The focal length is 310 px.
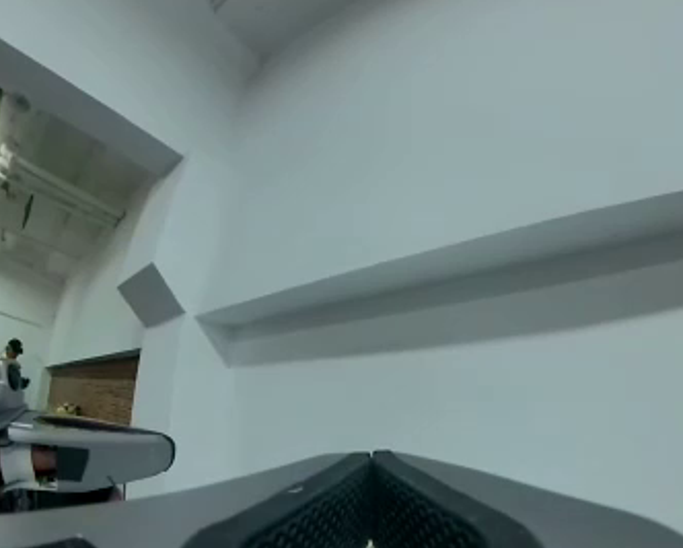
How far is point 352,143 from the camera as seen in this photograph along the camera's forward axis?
857 mm

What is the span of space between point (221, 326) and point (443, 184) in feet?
2.973

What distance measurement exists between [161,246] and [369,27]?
1.201 m

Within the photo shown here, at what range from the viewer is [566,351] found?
48.0 centimetres

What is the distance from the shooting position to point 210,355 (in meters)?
1.055

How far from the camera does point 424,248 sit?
0.582 m

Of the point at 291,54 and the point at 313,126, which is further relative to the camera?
the point at 291,54

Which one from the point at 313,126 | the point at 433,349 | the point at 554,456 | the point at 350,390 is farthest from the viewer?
the point at 313,126

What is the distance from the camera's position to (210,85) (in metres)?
1.466

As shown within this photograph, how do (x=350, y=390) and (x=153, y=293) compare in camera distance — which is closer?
(x=350, y=390)

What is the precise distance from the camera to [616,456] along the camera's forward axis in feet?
1.163

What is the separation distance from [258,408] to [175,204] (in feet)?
2.577

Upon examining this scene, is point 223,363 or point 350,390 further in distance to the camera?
point 223,363

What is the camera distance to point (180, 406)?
2.984 ft

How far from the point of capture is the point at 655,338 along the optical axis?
386mm

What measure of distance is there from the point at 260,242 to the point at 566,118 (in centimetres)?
84.4

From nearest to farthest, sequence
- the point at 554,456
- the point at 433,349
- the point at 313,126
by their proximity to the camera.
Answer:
the point at 554,456, the point at 433,349, the point at 313,126

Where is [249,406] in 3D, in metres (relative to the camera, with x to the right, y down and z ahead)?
(-0.297, 0.415, 0.924)

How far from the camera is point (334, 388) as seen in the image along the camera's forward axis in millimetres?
762

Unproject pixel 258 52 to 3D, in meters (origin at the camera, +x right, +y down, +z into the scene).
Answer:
(-0.556, -1.420, 1.789)

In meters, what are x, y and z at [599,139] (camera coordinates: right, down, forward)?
(0.465, -0.261, 0.441)

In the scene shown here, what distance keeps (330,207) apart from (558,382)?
655 millimetres

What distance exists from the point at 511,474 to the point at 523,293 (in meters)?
0.358
